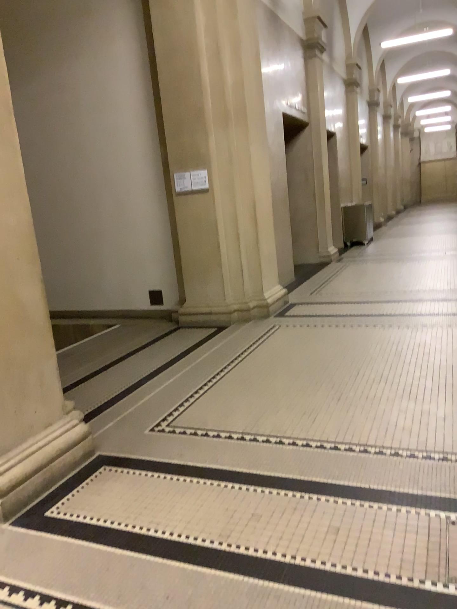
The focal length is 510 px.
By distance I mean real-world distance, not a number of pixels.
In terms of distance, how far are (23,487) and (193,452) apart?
924mm

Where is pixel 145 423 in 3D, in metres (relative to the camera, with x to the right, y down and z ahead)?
(-0.56, 0.85, 3.42)

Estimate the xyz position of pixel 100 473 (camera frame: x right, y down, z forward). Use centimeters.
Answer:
(-72, 99, 286)

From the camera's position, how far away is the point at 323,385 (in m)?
3.77

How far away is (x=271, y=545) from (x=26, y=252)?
190 centimetres

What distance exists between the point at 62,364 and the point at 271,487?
296 cm

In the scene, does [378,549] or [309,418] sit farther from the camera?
[309,418]

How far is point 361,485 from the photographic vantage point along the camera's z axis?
2.47 m

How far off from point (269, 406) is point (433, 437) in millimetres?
1084

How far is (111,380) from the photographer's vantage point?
4.35 m

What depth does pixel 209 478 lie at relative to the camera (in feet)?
8.80

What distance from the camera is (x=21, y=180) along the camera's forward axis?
273 centimetres

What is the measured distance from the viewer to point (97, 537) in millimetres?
2264

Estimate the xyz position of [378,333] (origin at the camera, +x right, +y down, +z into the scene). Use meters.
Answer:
(1.47, 0.34, 4.95)

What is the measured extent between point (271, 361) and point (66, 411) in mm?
1920

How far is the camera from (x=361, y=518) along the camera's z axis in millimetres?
2219

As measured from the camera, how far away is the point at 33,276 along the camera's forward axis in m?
2.79

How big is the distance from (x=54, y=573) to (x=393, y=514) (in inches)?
57.0

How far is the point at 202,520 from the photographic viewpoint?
2.29 m
